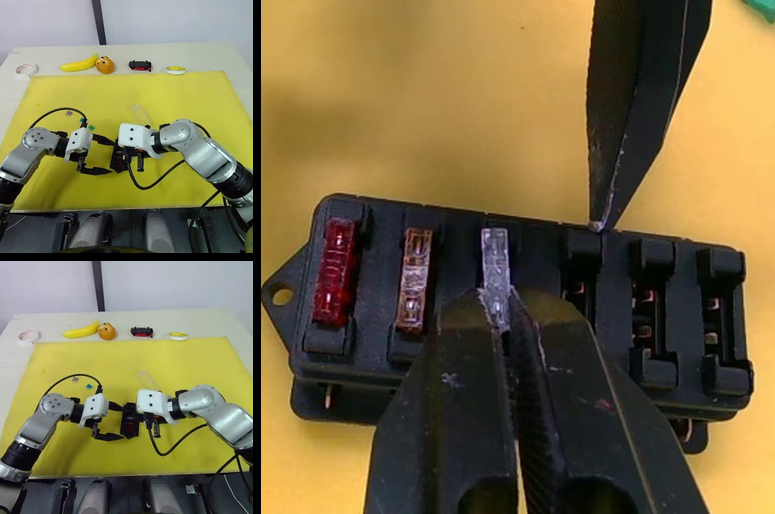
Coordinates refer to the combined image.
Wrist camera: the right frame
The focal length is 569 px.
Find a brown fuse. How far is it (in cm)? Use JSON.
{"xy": [415, 277], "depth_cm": 11.4}
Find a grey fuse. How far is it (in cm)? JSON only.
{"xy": [493, 252], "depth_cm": 11.1}
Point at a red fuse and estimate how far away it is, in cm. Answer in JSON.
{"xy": [338, 271], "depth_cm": 11.2}
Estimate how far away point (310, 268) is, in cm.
11.6
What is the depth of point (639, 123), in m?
0.107
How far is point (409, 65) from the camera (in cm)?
15.8
